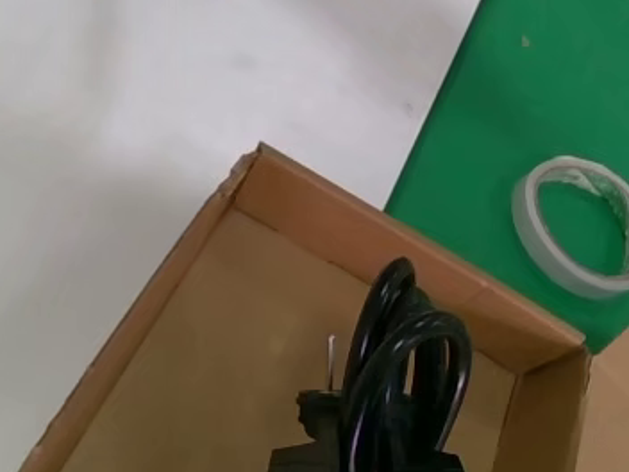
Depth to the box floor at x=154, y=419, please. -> roughly 29.6 cm
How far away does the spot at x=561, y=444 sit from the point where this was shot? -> roughly 30.9 cm
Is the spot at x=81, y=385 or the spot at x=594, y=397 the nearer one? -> the spot at x=81, y=385
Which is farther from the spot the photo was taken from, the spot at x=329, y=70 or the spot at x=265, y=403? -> the spot at x=329, y=70
